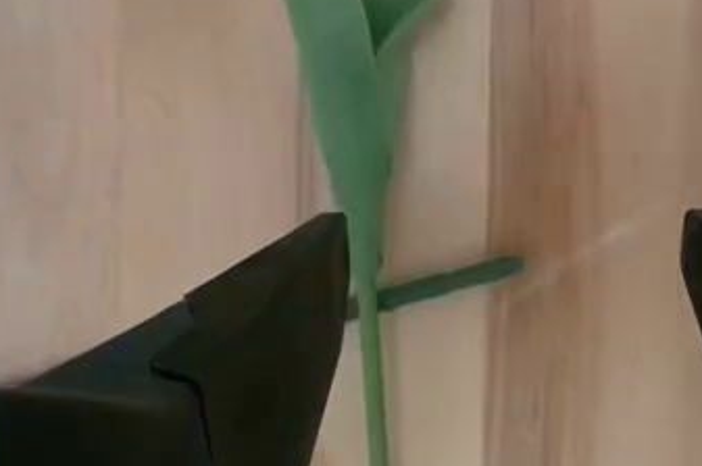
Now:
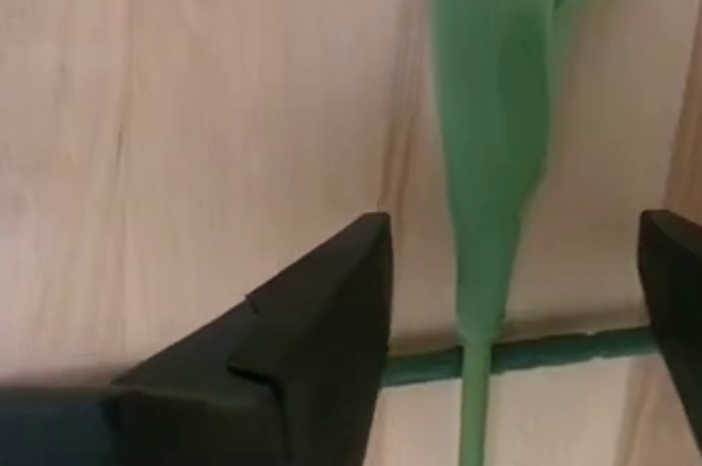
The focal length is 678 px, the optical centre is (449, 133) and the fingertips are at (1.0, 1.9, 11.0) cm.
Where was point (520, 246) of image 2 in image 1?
[389, 219]
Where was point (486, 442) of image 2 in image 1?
[383, 368]
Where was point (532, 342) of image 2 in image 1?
[408, 285]
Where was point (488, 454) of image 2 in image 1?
[386, 378]
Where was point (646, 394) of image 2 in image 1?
[499, 311]
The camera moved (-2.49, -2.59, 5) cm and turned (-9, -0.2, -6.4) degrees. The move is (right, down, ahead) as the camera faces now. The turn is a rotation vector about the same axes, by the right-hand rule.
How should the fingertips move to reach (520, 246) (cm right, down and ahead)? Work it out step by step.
In image 1: (389, 219)
Lens distortion: small
Corrected for the turn = (389, 219) rotated by (9, 0.2, 6.4) degrees = (389, 105)
Disparity in y = 105 - 246 = -141 px
Pixels from centre = 105 - 133 = -28 px
Depth = (focal length · move down - pixels from centre · move ahead) / disparity = (678 · (-2.59) - (-28) · 5) / (-141) = (-1756.02 - (-140)) / (-141) = -1616.02 / (-141) = 11.5 cm
Right of the camera = (x - centre x) · depth / focal length = (520 - 449) · 11.5 / 678 = 1.2 cm
Down from the camera = (y - centre y) · depth / focal length = (246 - 133) · 11.5 / 678 = 1.9 cm
From the fingertips = (right, down, depth) - fingertips = (1.2, 1.9, 11.5) - (1.0, 1.9, 11.0) = (0.2, 0.0, 0.5) cm
If I closed now, would that point be between the fingertips? maybe
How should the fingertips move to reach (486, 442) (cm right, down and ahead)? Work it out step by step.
In image 1: (383, 368)
Lens distortion: small
Corrected for the turn = (383, 368) rotated by (9, 0.2, 6.4) degrees = (369, 246)
Disparity in y = 246 - 442 = -196 px
Pixels from centre = 246 - 133 = 113 px
Depth = (focal length · move down - pixels from centre · move ahead) / disparity = (678 · (-2.59) - 113 · 5) / (-196) = (-1756.02 - 565) / (-196) = -2321.02 / (-196) = 11.8 cm
Right of the camera = (x - centre x) · depth / focal length = (486 - 449) · 11.8 / 678 = 0.6 cm
Down from the camera = (y - centre y) · depth / focal length = (442 - 133) · 11.8 / 678 = 5.4 cm
From the fingertips = (right, down, depth) - fingertips = (0.6, 5.4, 11.8) - (1.0, 1.9, 11.0) = (-0.4, 3.5, 0.8) cm
If I closed now, would that point be between the fingertips? no
